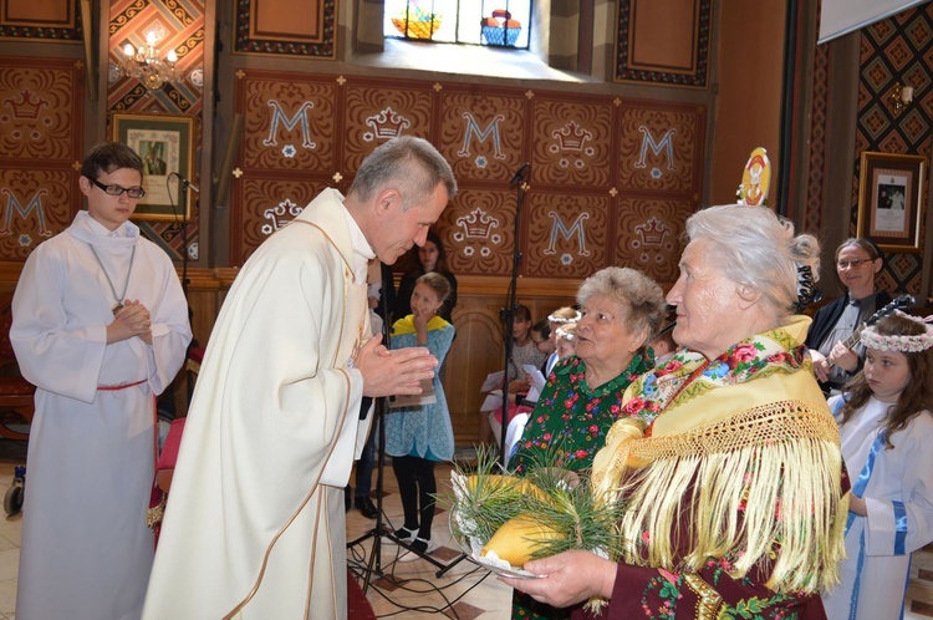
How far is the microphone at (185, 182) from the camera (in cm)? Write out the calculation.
Edges: (173, 171), (198, 193)
True size across the view ≈ 28.0 cm
Apparent size = √((198 − 173)² + (193 − 171)²) = 33 px
Focal length ≈ 820 px
Depth = focal length × true size / apparent size = 820 × 28.0 / 33 = 695.8 cm
